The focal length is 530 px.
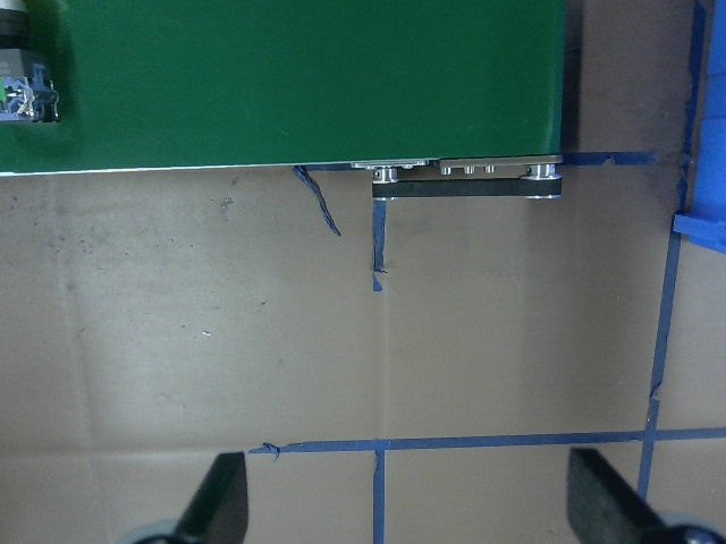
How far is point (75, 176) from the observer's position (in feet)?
1.32

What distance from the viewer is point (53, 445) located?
0.45 metres

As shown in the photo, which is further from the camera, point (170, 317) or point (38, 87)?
point (170, 317)

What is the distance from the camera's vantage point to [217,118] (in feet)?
1.09

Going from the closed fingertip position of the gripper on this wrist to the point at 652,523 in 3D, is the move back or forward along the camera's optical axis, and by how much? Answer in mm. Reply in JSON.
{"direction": "back", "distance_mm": 50}

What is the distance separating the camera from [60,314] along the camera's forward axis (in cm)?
42.6

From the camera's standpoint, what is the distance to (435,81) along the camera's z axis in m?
0.33

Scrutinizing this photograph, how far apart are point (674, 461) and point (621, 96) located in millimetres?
325

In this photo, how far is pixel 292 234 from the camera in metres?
0.42

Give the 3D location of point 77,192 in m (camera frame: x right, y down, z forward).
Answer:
(-0.221, -0.061, 0.404)

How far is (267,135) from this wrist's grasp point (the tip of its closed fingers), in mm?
238

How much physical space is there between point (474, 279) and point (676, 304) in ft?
0.57

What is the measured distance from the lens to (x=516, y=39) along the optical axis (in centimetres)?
32.6

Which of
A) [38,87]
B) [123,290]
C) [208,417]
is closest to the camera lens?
[38,87]

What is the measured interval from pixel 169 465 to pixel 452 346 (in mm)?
267

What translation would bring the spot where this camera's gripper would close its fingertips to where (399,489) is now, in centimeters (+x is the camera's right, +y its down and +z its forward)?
(1.9, 13.7, 31.2)

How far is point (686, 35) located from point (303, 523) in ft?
1.67

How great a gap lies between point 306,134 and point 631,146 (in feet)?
0.84

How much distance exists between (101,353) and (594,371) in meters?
0.41

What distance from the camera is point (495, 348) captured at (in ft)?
1.46

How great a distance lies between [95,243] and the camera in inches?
16.29

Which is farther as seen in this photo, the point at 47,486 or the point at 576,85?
the point at 47,486

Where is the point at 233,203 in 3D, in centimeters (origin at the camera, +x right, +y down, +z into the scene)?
(-10.3, -5.3, 41.0)

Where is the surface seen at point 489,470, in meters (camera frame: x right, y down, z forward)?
(0.111, 0.178, 0.471)

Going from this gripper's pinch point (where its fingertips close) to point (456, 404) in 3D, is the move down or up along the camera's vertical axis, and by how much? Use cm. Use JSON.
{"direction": "down", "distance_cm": 5.6}

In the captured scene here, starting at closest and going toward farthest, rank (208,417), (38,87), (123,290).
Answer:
1. (38,87)
2. (123,290)
3. (208,417)

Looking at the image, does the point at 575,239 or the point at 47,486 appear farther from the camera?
the point at 47,486
